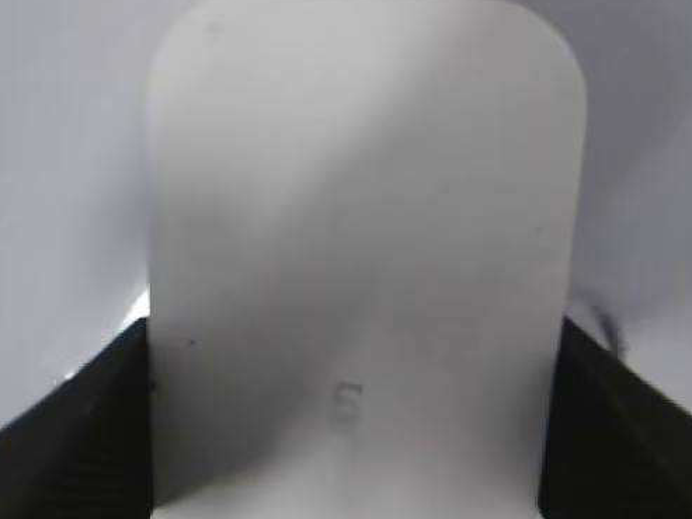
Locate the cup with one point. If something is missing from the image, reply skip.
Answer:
skip
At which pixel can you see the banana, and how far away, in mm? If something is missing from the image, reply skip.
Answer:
skip
